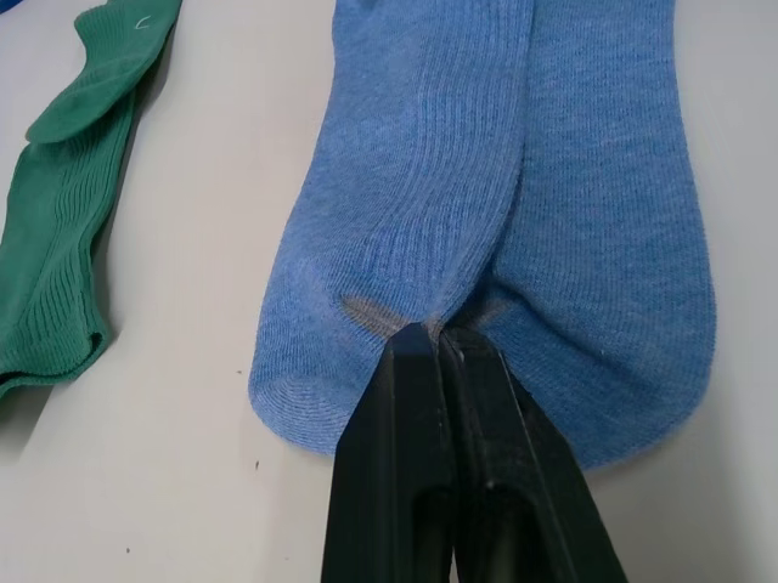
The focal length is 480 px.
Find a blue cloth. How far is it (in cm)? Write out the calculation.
Pixel: (463, 102)
Endpoints: (285, 233), (703, 233)
Size in the image = 703 - 285 = 418 px
True size ≈ 11.0 cm
Distance = focal length · true size / size in the image = 480 · 11.0 / 418 = 12.6 cm
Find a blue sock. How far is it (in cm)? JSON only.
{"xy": [398, 218], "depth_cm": 12.4}
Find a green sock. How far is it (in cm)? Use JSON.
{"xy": [123, 33], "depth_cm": 31.4}
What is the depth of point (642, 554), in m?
0.085
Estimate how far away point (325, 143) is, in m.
0.164
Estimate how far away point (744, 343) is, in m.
0.093
